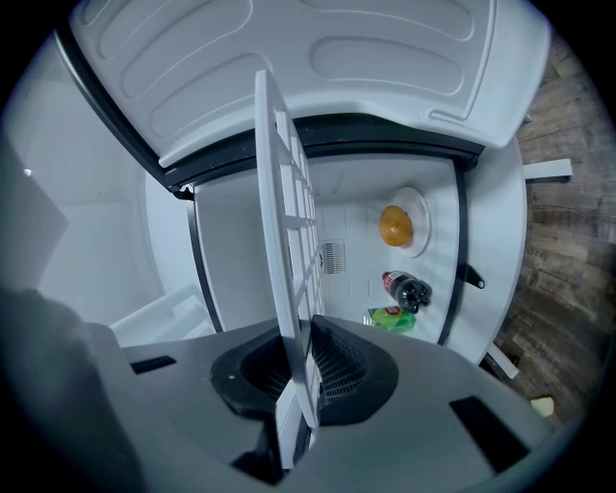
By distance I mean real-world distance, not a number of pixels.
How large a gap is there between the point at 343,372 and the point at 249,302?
311 millimetres

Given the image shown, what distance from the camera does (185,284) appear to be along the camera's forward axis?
90.5 cm

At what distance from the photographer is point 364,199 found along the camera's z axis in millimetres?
363

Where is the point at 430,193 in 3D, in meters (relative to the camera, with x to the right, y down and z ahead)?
(0.212, -0.093, 0.199)

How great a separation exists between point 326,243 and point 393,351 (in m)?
0.346

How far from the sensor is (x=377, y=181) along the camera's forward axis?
0.795ft

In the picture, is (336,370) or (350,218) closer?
(336,370)

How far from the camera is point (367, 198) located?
360mm

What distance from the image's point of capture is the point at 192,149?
10.9 centimetres

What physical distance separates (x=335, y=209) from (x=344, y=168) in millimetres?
193

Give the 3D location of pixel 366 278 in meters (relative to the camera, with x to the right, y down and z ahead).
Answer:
(0.167, 0.094, 0.398)

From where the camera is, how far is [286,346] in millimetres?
73

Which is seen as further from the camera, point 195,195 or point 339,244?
point 339,244

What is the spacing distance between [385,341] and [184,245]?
1.183 m

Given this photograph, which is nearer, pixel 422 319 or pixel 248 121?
pixel 248 121

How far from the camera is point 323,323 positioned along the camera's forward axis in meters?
0.092

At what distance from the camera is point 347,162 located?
0.555ft
